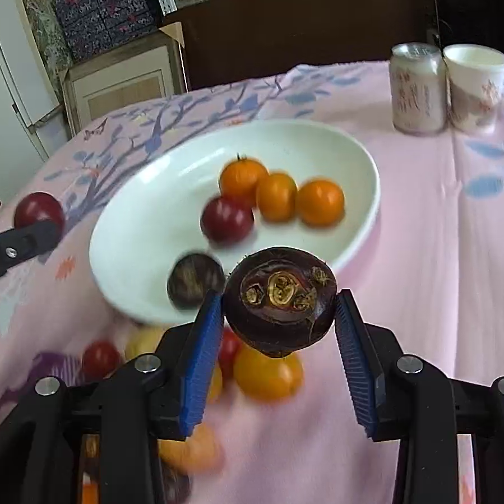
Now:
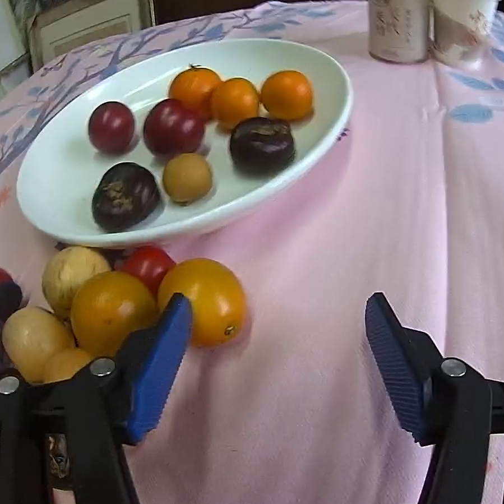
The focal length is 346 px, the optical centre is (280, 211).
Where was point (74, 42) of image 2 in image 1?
[109, 98]
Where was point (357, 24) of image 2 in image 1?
[381, 91]
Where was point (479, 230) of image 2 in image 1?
[484, 299]
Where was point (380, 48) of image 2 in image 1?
[403, 121]
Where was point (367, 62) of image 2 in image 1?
[392, 136]
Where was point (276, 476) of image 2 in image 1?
[325, 493]
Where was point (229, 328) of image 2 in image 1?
[290, 389]
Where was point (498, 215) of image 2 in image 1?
[501, 284]
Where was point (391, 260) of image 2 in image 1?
[412, 329]
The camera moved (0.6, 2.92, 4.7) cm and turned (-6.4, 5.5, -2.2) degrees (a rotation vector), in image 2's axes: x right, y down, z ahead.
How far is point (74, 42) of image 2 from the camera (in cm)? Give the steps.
Match in image 1: (109, 98)
Lens distortion: too large to triangulate
Estimated depth ≈ 105.7 cm
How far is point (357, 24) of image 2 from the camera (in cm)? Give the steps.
Match in image 1: (381, 91)
Lens distortion: too large to triangulate
Estimated depth ≈ 39.7 cm
